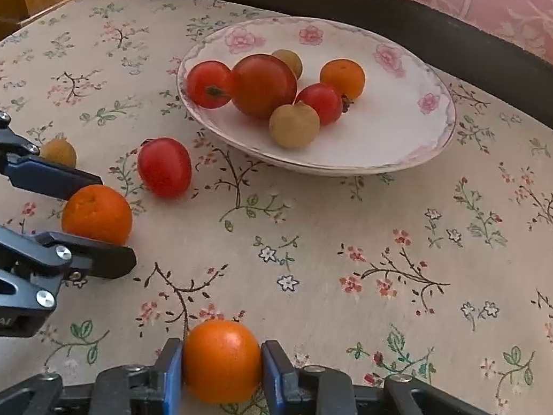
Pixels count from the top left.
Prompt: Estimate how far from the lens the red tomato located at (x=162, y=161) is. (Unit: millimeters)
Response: 208 mm

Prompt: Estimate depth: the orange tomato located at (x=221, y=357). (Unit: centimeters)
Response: 12.9 cm

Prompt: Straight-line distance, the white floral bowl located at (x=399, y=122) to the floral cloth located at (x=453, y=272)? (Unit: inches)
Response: 4.4 in

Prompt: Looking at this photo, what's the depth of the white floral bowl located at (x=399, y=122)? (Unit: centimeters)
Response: 24.0 cm

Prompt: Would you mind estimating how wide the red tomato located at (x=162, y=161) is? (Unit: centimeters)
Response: 2.9 cm

